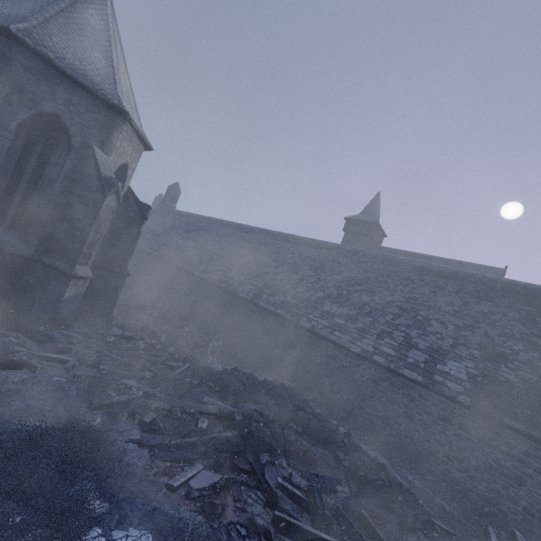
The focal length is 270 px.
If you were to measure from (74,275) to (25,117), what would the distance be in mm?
4368

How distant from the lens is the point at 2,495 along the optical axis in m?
3.58

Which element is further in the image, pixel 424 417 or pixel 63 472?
pixel 424 417

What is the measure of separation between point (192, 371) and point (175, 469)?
3992 millimetres

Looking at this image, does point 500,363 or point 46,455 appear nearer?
point 46,455

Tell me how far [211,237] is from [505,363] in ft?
74.8

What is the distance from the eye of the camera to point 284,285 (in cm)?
1694

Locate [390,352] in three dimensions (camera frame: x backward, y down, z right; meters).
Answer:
(-11.34, 3.42, 5.05)

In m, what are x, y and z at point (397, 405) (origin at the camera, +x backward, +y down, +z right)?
(-10.33, 5.15, 4.86)

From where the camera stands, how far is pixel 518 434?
817 cm

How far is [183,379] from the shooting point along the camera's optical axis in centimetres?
897

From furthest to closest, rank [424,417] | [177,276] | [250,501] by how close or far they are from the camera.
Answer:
1. [177,276]
2. [424,417]
3. [250,501]

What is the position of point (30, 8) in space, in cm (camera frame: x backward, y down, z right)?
(-746, -724, -661)

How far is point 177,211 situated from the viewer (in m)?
36.6

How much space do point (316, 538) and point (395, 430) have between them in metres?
6.95

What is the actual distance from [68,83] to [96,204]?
3.36 m

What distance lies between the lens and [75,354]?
7938mm

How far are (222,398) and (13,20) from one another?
11.6 m

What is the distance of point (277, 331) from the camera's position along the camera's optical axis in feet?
47.4

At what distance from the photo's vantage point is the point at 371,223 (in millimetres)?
31656

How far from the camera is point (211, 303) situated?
59.6 feet

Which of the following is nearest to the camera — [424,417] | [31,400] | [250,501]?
[250,501]

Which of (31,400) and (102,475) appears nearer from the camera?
(102,475)
